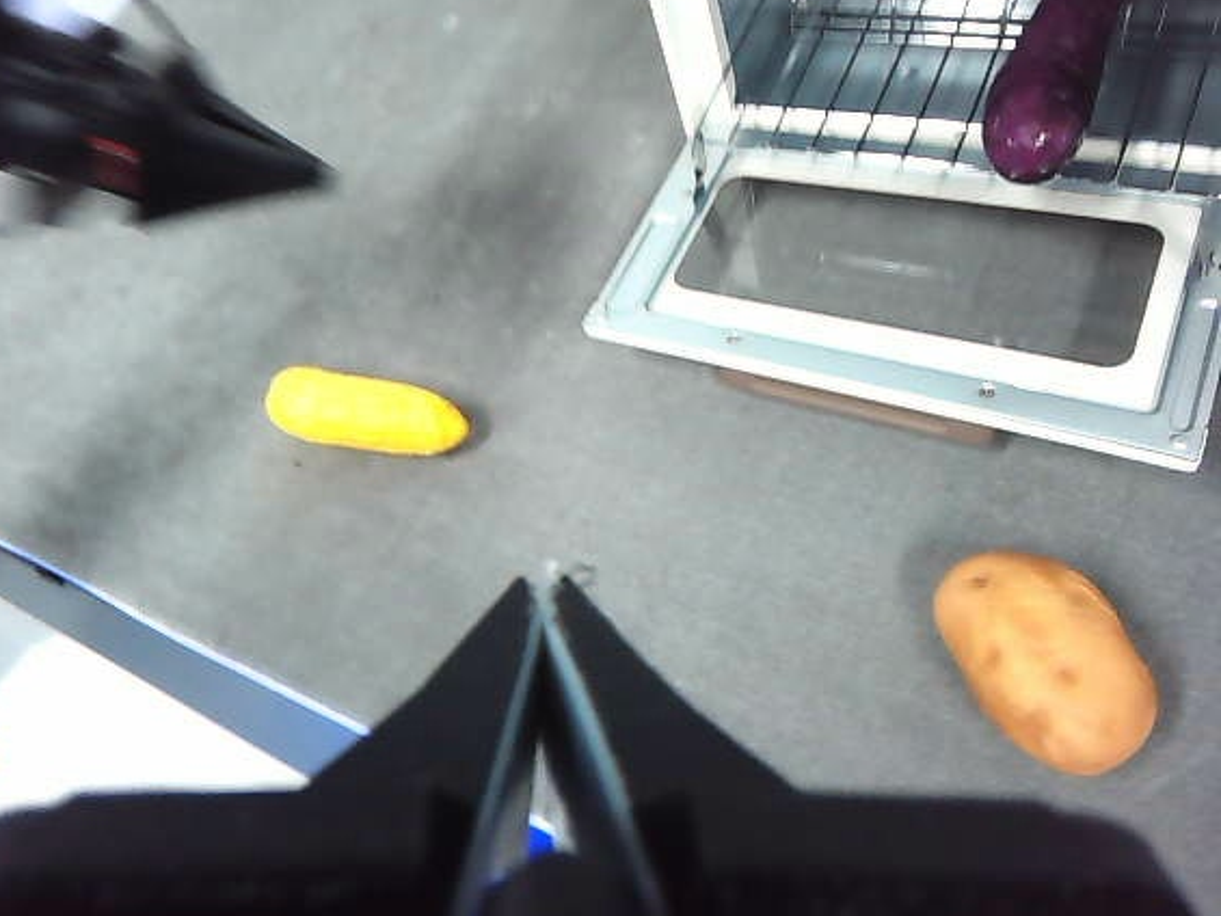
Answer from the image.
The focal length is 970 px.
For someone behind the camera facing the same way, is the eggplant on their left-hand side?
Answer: No.
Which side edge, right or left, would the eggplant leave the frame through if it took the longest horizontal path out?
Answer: Left.
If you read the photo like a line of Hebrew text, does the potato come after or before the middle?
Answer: Before.
